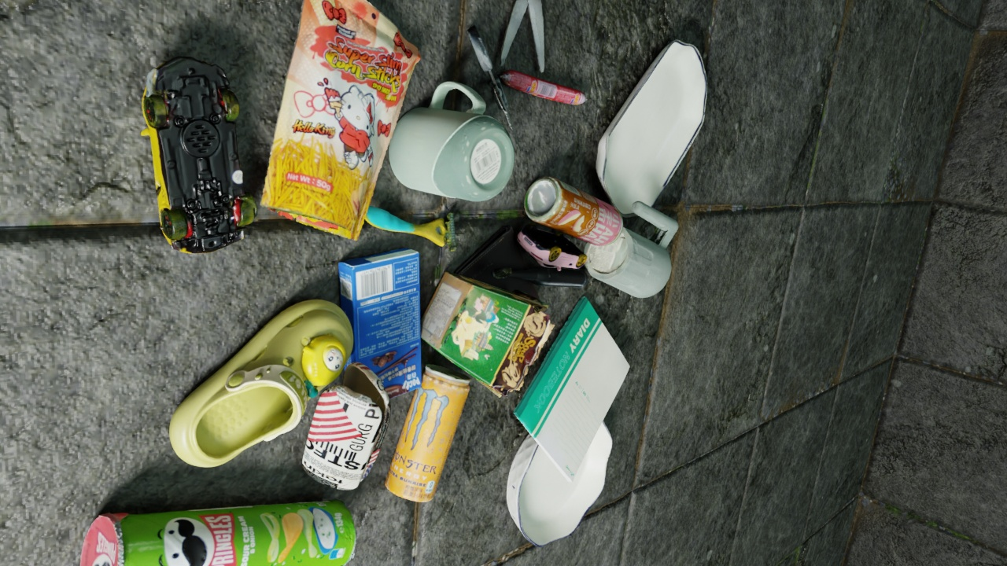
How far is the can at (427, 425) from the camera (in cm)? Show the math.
Edge pixels: (446, 369), (403, 498)
Real span ≈ 15.4 cm
Apparent span = √((446 − 403)² + (498 − 369)²) = 136 px
Focal length ≈ 720 px
Depth = focal length × real span / apparent span = 720 × 15.4 / 136 = 81.5 cm
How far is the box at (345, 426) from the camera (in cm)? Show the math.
Edge pixels: (366, 366), (330, 486)
Real span ≈ 12.1 cm
Apparent span = √((366 − 330)² + (486 − 366)²) = 125 px
Depth = focal length × real span / apparent span = 720 × 12.1 / 125 = 69.7 cm
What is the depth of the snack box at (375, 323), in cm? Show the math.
Edge pixels: (386, 252), (391, 398)
Real span ≈ 15.2 cm
Apparent span = √((391 − 386)² + (398 − 252)²) = 146 px
Depth = focal length × real span / apparent span = 720 × 15.2 / 146 = 75.0 cm
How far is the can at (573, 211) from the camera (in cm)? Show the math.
Edge pixels: (526, 191), (622, 229)
Real span ≈ 13.0 cm
Apparent span = √((622 − 526)² + (229 − 191)²) = 103 px
Depth = focal length × real span / apparent span = 720 × 13.0 / 103 = 90.9 cm
